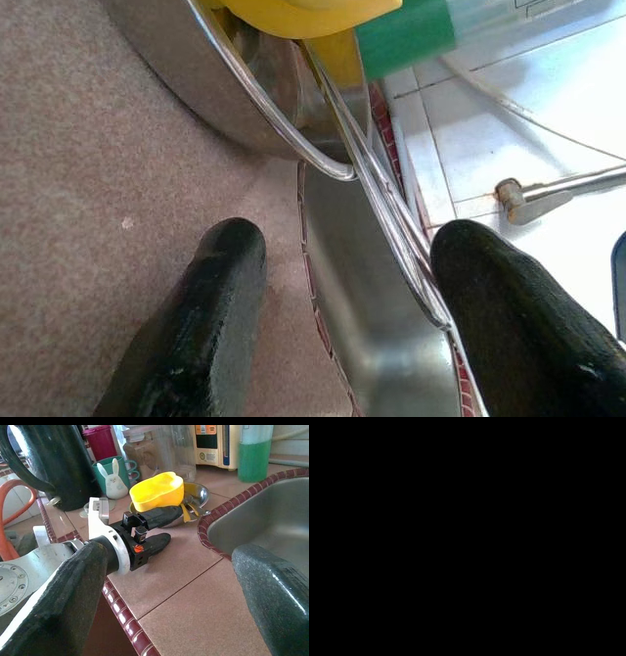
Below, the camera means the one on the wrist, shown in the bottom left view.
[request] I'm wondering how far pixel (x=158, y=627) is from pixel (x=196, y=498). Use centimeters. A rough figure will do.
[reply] 25 cm
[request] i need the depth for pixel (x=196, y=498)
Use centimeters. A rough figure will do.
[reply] 37 cm
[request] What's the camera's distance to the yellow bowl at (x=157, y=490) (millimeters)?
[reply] 406 mm
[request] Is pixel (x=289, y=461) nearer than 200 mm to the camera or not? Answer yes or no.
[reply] no
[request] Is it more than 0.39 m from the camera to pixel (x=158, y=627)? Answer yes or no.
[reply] no
